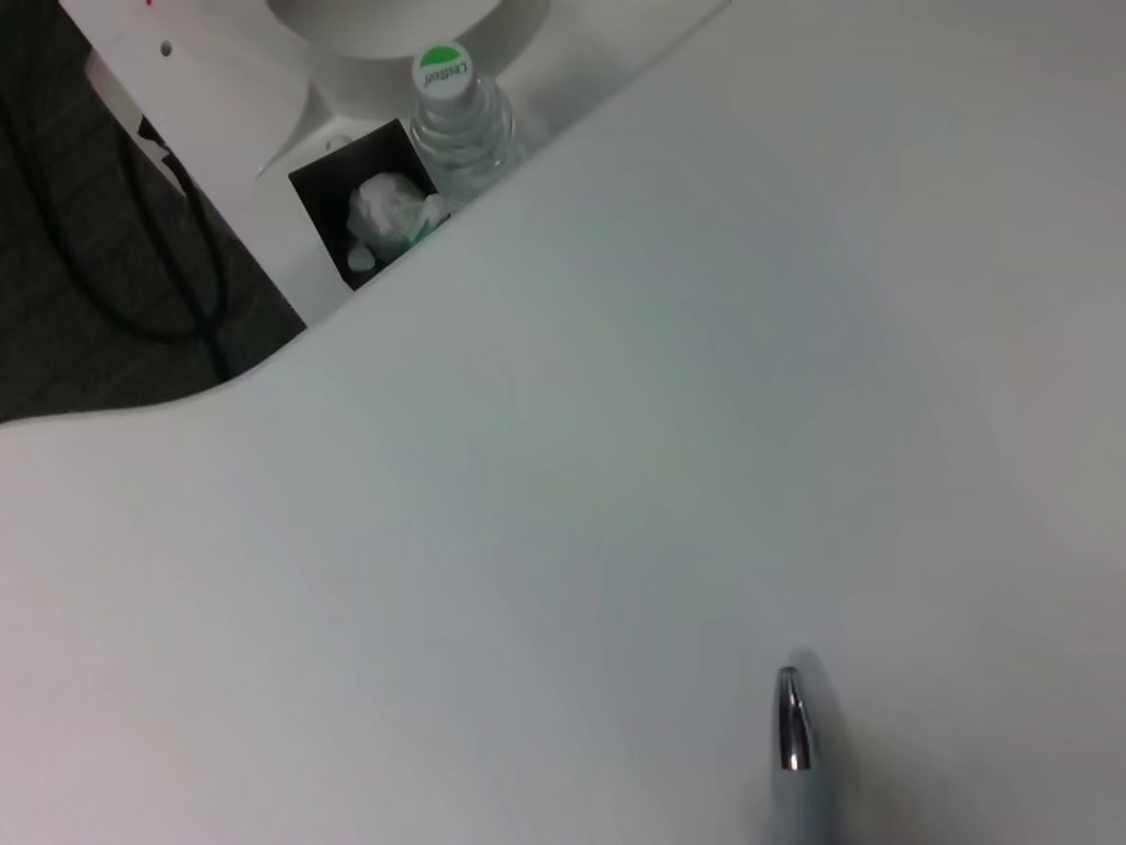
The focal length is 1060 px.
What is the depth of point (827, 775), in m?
0.186
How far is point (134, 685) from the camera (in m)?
0.195
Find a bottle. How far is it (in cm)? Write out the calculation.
Pixel: (463, 127)
Endpoints: (413, 145), (504, 95)
Span in the image = √((504 - 413)² + (145 - 95)²) = 104 px
True span ≈ 5.9 cm
Depth = focal length · true span / span in the image = 1060 · 5.9 / 104 = 60.1 cm
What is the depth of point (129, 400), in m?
1.105
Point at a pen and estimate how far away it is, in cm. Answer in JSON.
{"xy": [799, 810], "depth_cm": 18.2}
